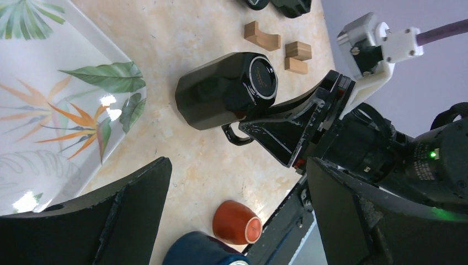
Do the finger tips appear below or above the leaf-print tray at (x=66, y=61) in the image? below
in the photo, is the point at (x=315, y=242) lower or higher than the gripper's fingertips lower
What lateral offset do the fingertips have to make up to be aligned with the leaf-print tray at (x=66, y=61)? left: 16.5 centimeters
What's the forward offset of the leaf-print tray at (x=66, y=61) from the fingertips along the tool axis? 11.7 centimeters
